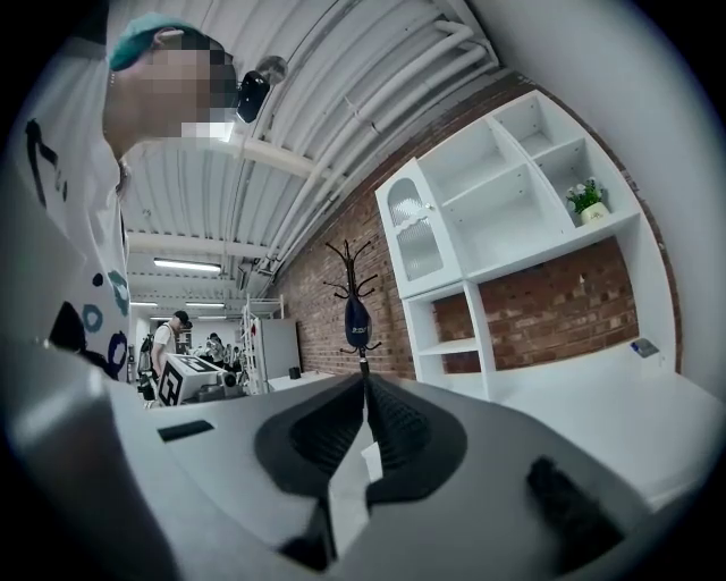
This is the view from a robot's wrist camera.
Q1. What's the distance to the point at x=380, y=266 from the camera position? A rough figure will do. Use a full sentence.
A1. From the lens, the point at x=380, y=266 is about 1.3 m away.

Q2. Which object lies further away from the lens, the point at x=278, y=253 or the point at x=475, y=247? Use a full sentence.
A2. Given the point at x=278, y=253 and the point at x=475, y=247, the farther one from the lens is the point at x=278, y=253.

Q3. Say whether the point at x=374, y=283 sits closer to the lens than the point at x=515, y=295 does. Return a boolean.
A3. False

